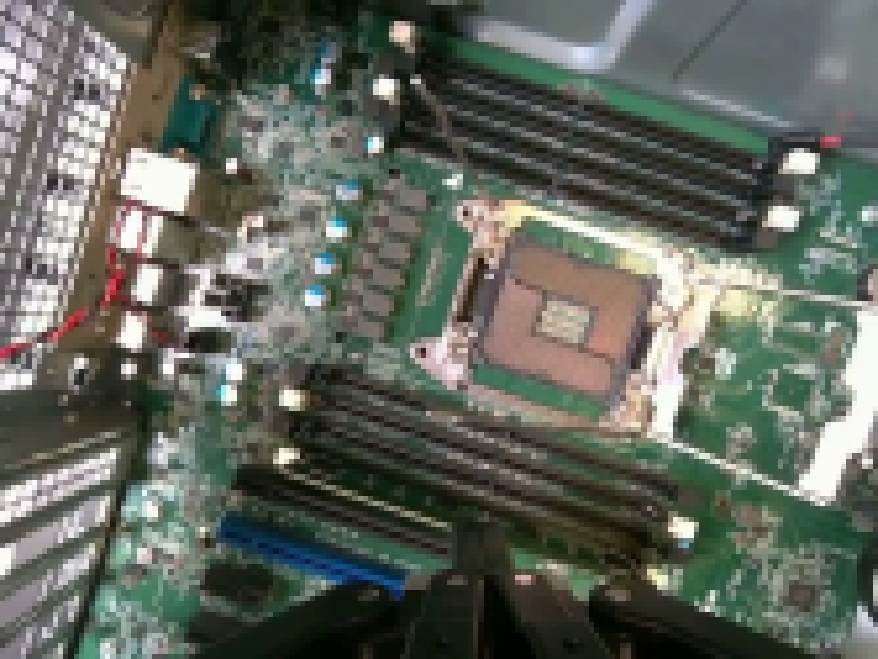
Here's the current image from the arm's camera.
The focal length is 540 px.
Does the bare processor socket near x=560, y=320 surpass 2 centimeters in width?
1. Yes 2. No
1
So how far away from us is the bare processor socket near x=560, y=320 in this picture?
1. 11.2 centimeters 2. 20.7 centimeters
2
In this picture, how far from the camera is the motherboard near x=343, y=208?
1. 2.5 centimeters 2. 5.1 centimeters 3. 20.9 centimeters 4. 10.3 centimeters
3
